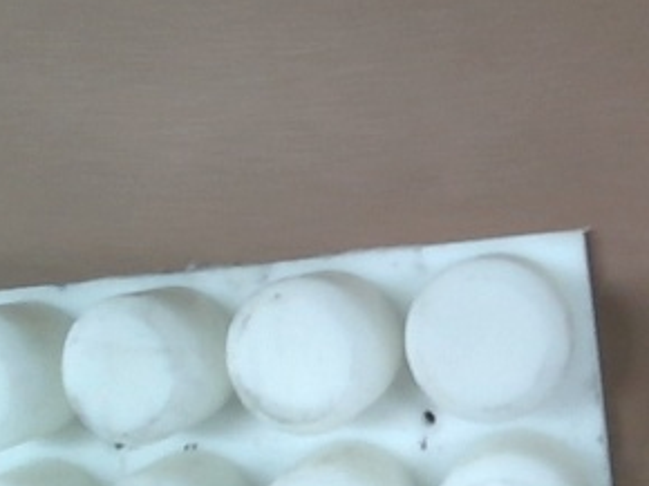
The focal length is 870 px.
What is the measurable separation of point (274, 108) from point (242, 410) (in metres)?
0.057

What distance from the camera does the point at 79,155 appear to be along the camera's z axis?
18.6 cm

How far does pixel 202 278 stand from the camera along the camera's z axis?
0.172m

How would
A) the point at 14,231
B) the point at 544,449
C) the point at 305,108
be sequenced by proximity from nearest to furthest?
the point at 544,449 < the point at 305,108 < the point at 14,231

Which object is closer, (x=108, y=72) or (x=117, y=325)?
(x=117, y=325)

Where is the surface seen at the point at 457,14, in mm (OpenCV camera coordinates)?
(25, -42, 158)

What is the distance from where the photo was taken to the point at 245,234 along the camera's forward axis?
0.572 feet

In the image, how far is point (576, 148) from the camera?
15.2 cm

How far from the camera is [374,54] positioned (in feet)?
0.539

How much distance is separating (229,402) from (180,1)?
0.079 meters

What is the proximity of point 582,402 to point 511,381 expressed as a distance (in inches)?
0.78

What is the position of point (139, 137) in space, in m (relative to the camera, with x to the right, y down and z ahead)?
(-0.036, -0.021, 0.182)

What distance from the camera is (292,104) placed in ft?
0.559

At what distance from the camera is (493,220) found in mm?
157

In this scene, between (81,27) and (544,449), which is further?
(81,27)

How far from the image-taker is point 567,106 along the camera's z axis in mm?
152

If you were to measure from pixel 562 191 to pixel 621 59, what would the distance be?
0.026 m

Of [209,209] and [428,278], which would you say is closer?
[428,278]

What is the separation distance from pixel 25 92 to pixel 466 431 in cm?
11.3

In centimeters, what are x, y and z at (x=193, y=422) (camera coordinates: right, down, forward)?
(-2.3, 3.2, 16.1)

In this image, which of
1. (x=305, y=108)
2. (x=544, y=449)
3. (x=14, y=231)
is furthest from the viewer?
(x=14, y=231)

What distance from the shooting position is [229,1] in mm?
174
